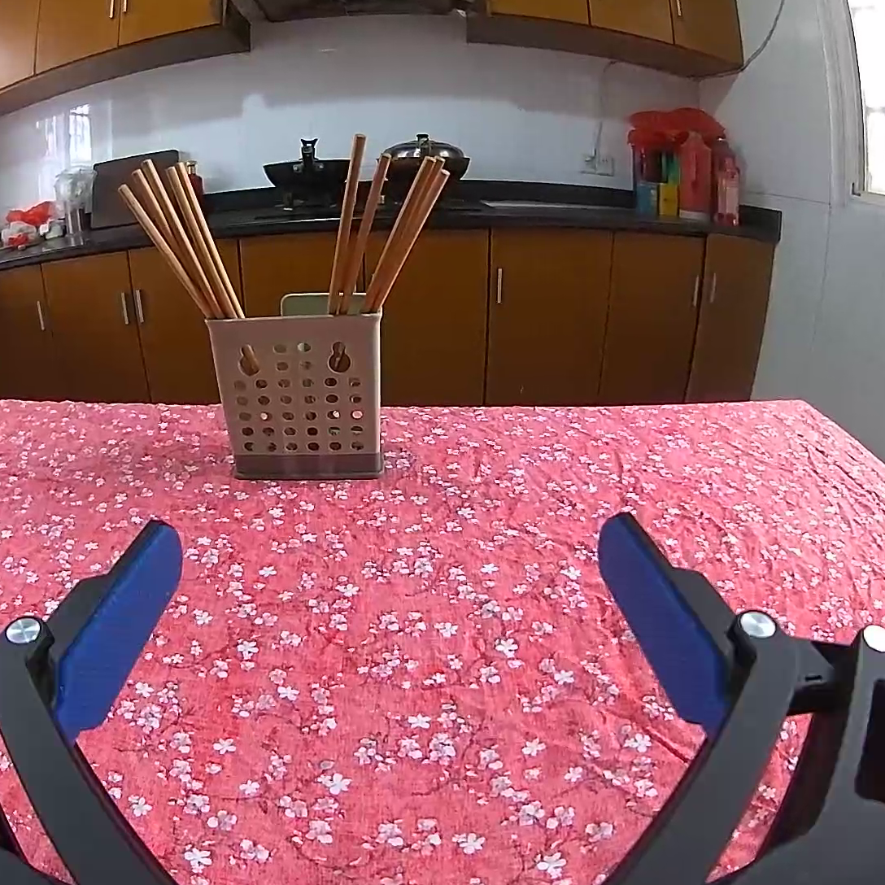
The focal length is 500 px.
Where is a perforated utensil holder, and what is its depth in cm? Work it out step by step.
Position in the image: (299, 379)
Edges: (222, 398), (379, 396)
Size in the image = sqrt((379 - 222)**2 + (398 - 396)**2) = 157 px
Real size ~ 12.6 cm
Depth = focal length * real size / size in the image = 500 * 12.6 / 157 = 40.1 cm
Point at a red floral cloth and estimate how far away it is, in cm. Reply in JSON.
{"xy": [394, 683], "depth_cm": 22.7}
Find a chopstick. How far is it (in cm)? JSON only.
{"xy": [335, 287], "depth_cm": 34.6}
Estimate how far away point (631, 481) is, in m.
0.40
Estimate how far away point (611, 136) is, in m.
1.83
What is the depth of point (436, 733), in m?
0.20
